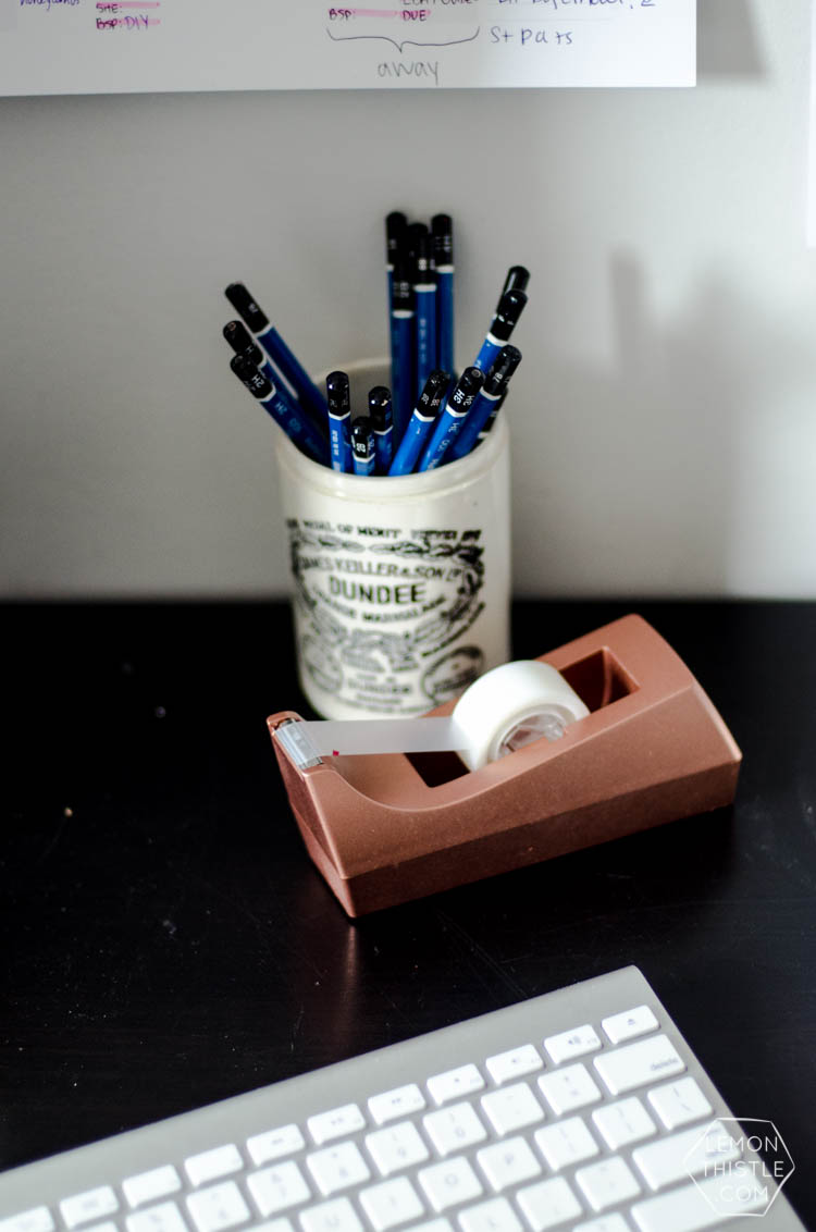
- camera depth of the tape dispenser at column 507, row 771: 0.590 m
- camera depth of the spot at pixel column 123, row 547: 0.733 m
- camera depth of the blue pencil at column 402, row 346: 0.643 m
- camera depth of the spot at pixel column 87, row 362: 0.690 m
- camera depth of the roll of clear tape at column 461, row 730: 0.610 m
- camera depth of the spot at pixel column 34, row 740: 0.672 m
